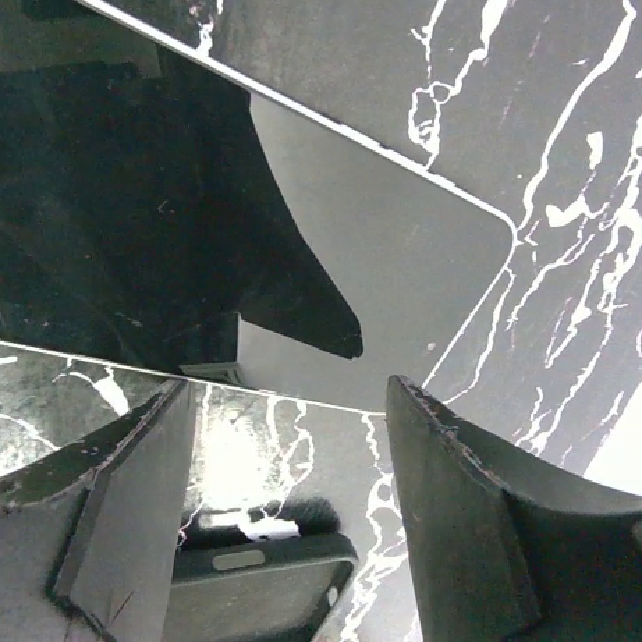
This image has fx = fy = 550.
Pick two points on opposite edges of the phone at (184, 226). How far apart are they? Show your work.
Actual span ≈ 7.7 cm
Endpoints: (156, 370), (218, 63)
Span in pixels = √((218 - 156)² + (370 - 63)²) = 313 px
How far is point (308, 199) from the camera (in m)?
0.13
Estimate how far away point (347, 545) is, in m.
0.21
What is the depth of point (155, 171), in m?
0.12
